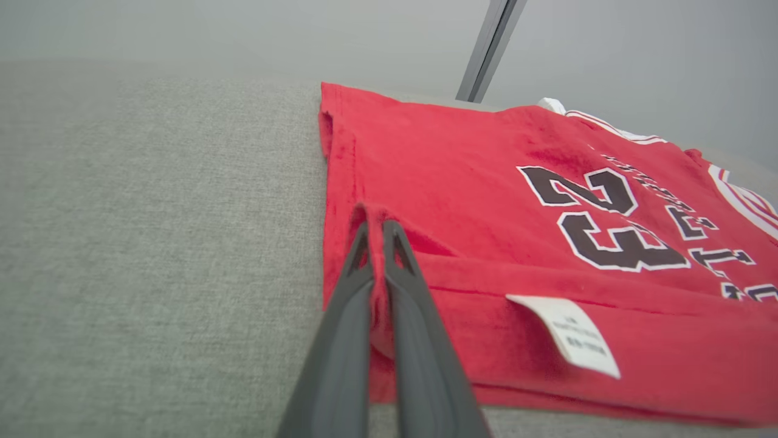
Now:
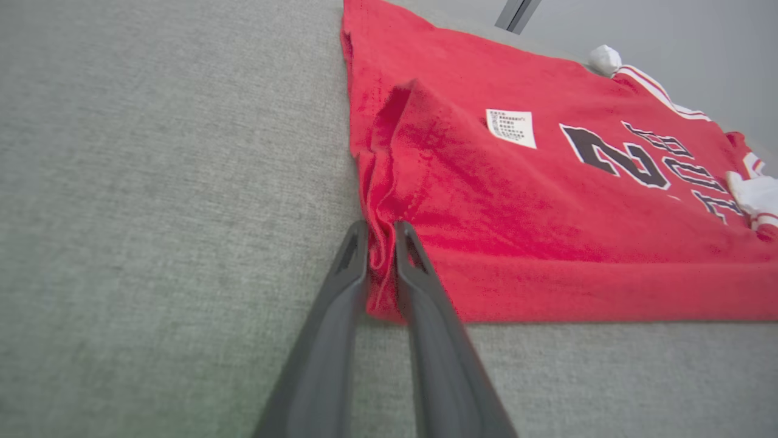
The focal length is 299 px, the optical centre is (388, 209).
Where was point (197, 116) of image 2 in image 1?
[69, 409]
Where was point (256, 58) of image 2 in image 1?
[161, 268]
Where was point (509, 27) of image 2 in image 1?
[476, 82]
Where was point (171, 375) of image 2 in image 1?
out of view
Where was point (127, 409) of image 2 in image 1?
out of view
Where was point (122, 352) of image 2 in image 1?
out of view
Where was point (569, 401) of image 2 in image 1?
out of view
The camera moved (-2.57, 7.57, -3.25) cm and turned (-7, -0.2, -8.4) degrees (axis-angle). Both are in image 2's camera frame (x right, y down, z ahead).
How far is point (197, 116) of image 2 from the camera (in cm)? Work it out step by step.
Match in image 1: (69, 409)
Lens distortion: too large to triangulate
Estimated depth ≈ 12.4 cm
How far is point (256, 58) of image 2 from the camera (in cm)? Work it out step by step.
Match in image 1: (161, 268)
Lens distortion: small
With the camera's turn undone = (161, 268) rotated by (7, 0.2, 8.4) degrees = (161, 198)
Shift in y = 198 − 58 = 140 px
Pixels from centre = 198 − 209 = -11 px
Depth = (focal length × move down − pixels from centre × move ahead) / shift = (299 × 7.57 − (-11) × (-3.25)) / 140 = (2263.43 − 35.75) / 140 = 2227.68 / 140 = 15.9 cm
